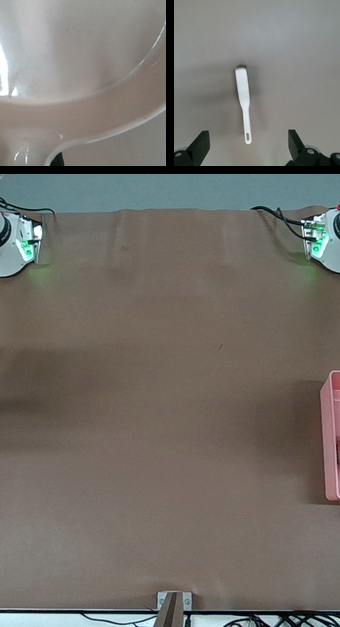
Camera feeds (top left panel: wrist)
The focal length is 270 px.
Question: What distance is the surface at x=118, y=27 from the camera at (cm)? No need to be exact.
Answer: Approximately 19 cm.

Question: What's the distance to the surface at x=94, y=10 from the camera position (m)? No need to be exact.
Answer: Approximately 0.19 m.

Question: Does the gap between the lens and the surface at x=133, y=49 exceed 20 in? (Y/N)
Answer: N.

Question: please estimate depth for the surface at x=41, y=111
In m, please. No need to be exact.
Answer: Approximately 0.18 m.

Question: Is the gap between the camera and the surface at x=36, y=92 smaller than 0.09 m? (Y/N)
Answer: N.

